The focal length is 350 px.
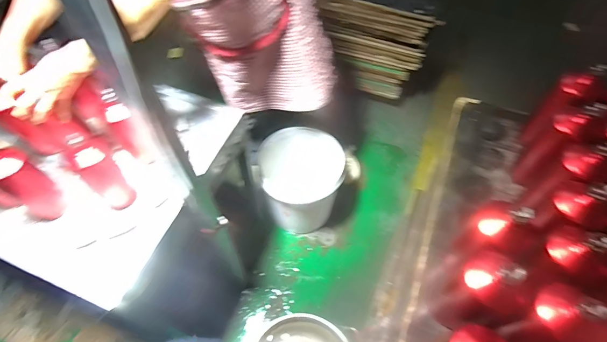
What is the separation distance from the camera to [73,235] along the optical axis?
74.0 centimetres

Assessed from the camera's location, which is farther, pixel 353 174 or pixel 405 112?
pixel 405 112

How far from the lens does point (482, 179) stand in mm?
738

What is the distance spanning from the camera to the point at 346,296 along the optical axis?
1482mm

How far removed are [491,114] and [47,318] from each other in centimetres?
170.1

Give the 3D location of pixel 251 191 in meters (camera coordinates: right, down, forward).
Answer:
(-0.184, 0.074, 1.230)

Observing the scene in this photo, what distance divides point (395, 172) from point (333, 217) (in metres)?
0.34

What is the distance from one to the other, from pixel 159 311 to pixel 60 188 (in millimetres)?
366

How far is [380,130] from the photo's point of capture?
74.10 inches

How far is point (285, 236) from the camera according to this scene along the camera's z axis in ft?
4.76

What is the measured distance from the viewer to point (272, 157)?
1.28m

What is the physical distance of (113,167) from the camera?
80.9cm

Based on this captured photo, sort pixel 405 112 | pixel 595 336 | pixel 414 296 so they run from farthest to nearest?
pixel 405 112
pixel 414 296
pixel 595 336

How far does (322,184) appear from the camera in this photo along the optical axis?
1221 mm

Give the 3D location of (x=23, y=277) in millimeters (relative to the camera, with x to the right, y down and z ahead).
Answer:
(-1099, 420, 1342)

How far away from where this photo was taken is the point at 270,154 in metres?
1.29

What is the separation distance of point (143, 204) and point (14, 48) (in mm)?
427

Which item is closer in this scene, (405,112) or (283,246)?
(283,246)

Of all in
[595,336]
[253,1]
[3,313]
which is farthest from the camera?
[3,313]

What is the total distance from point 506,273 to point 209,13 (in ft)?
2.68

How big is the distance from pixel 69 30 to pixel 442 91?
1735 millimetres

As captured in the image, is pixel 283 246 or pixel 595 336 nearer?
pixel 595 336

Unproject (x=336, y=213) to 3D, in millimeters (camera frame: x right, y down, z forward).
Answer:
(151, 194, 1579)
